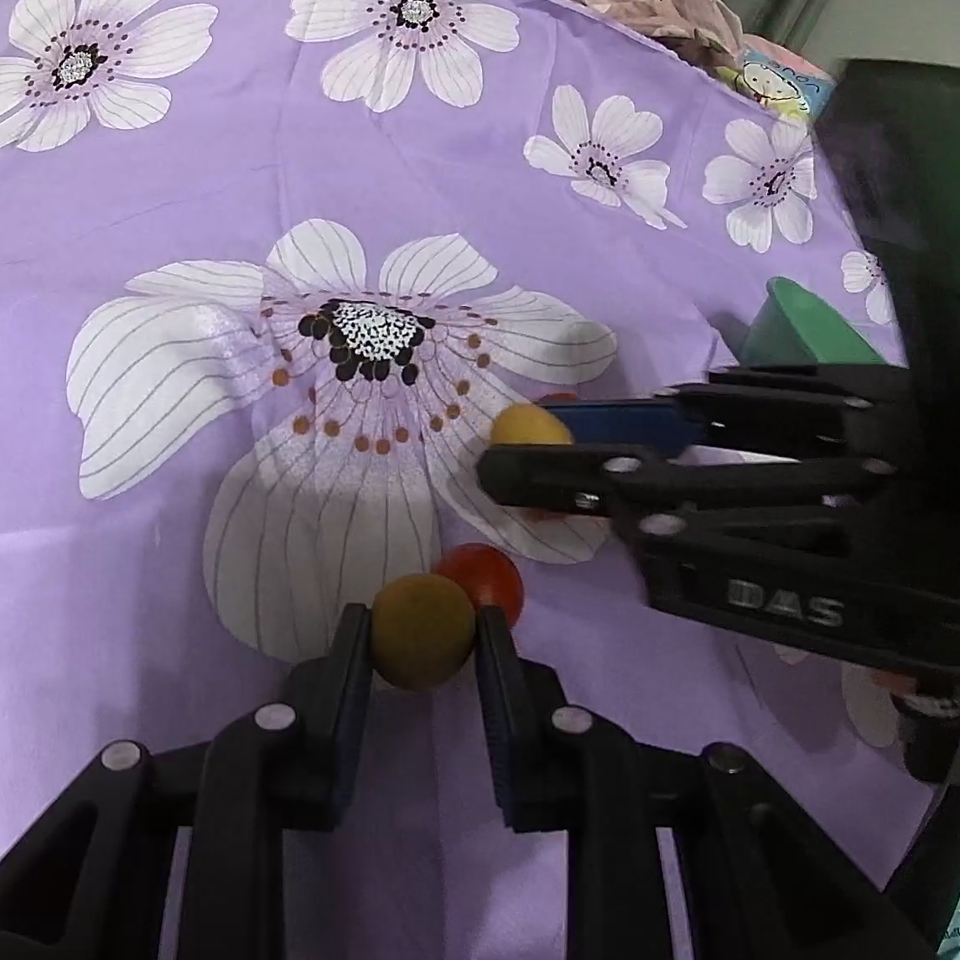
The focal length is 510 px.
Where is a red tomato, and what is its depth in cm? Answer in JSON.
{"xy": [486, 573], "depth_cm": 14.4}
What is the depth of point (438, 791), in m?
0.124
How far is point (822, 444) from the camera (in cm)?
11.7
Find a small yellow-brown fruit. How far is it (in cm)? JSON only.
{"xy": [421, 615], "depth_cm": 10.9}
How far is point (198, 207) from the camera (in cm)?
24.6
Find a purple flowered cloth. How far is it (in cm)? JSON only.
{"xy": [34, 471], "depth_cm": 13.6}
